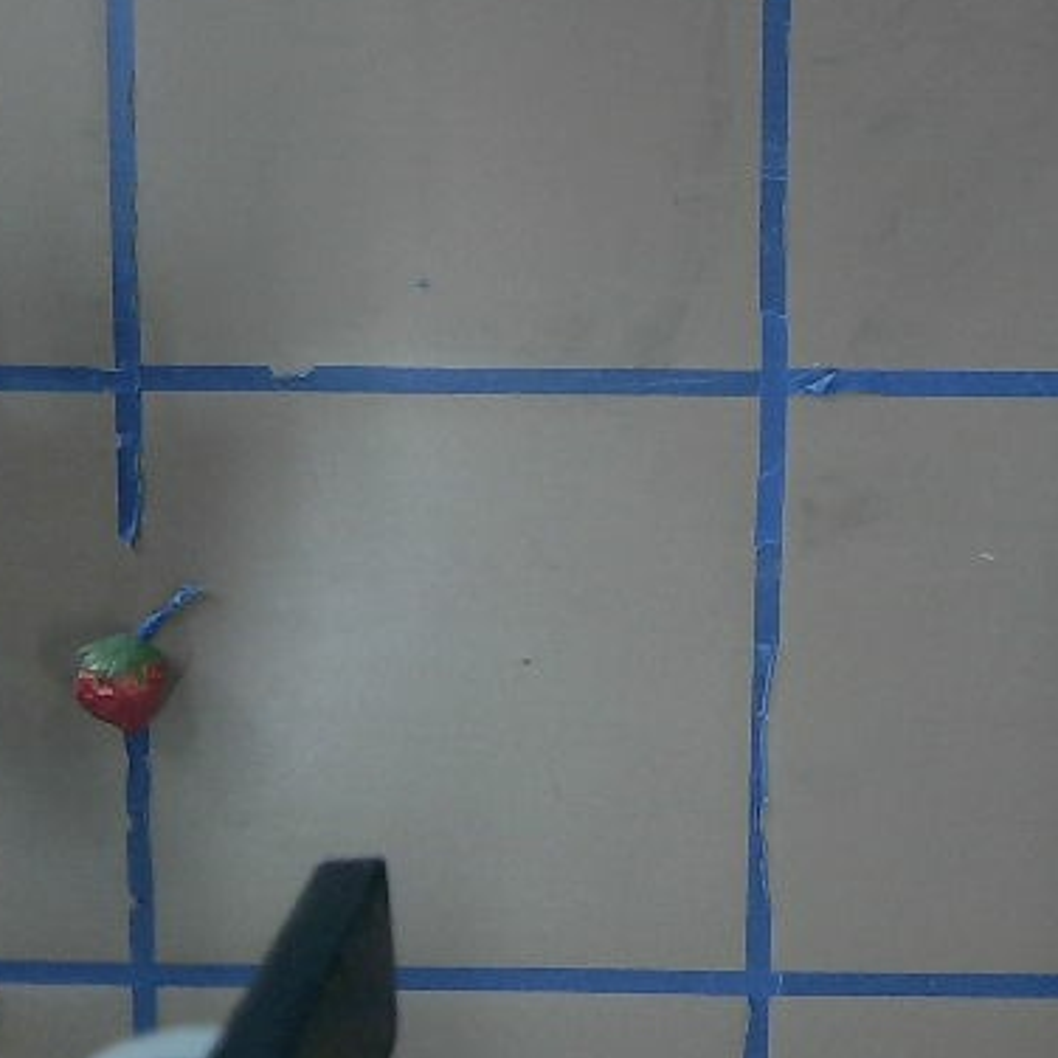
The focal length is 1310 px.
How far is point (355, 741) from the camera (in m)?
0.506
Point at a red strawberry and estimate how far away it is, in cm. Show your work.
Location: (125, 673)
Endpoints: (79, 658), (162, 699)
Apparent span = √((162 − 79)² + (699 − 658)²) = 93 px
True span ≈ 3.3 cm
Depth = focal length × true span ÷ apparent span = 1310 × 3.3 ÷ 93 = 46.5 cm
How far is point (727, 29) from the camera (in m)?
0.484
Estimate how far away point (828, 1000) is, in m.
0.515
